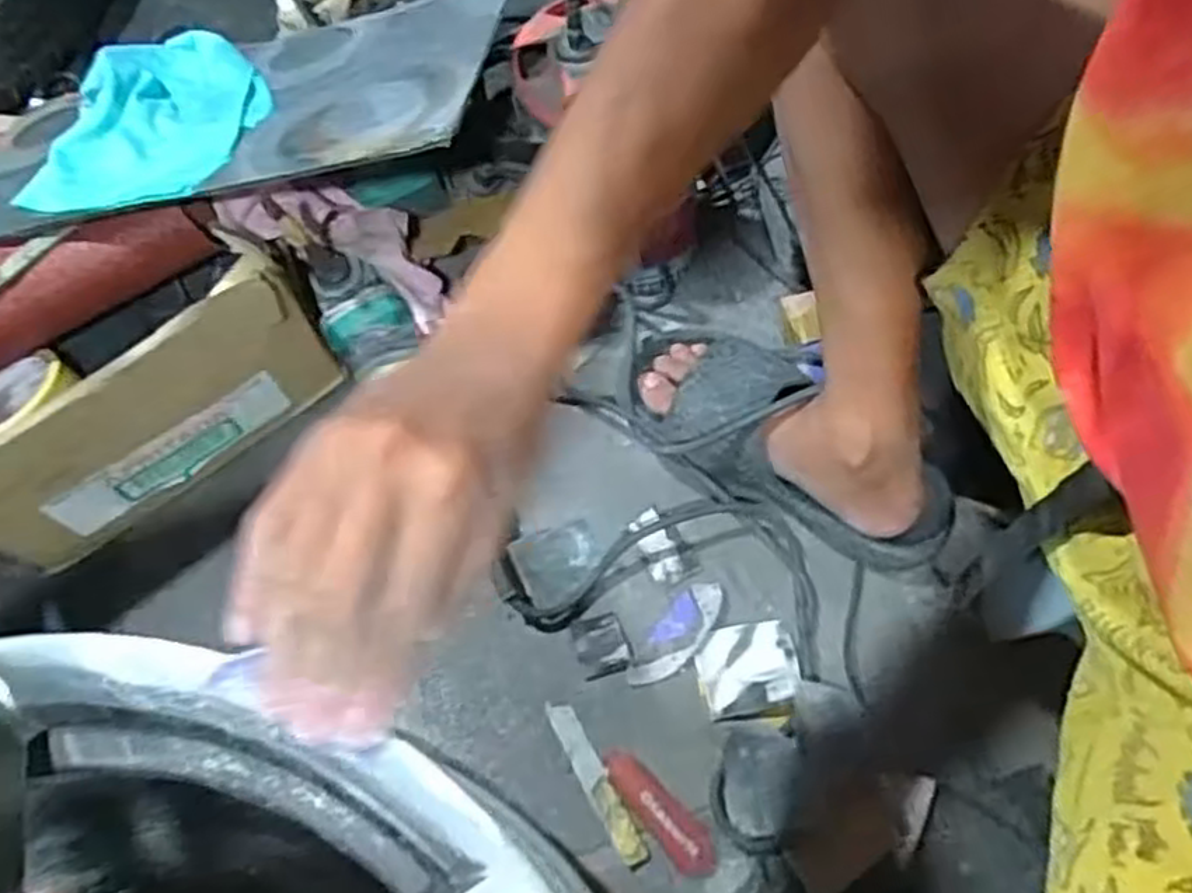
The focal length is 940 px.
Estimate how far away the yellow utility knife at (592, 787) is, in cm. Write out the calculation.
Opposite edges: (550, 705), (642, 866)
Actual span across the view ≈ 12.9 cm
Span in the image = √((642 − 550)² + (866 − 705)²) = 185 px
Depth = focal length × actual span ÷ span in the image = 940 × 12.9 ÷ 185 = 65.5 cm
